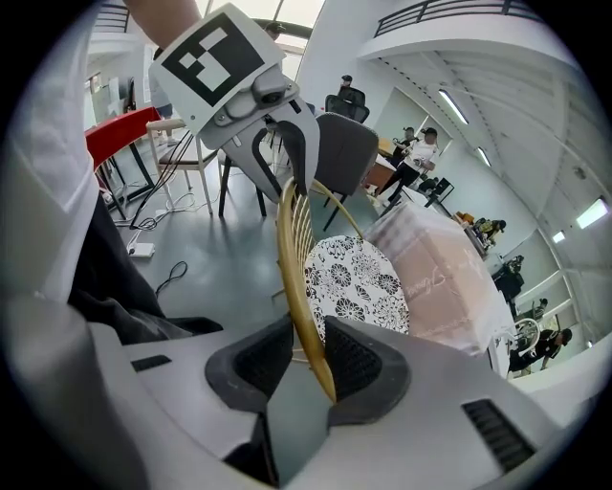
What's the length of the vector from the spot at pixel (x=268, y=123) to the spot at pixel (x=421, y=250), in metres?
0.573
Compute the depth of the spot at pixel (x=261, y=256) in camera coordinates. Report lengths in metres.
0.898
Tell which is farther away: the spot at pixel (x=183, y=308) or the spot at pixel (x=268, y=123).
spot at pixel (x=183, y=308)
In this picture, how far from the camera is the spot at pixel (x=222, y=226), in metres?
0.928
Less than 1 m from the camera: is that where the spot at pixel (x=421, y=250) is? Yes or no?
Yes
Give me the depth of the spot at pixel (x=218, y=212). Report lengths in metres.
0.979
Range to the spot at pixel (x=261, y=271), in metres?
0.840
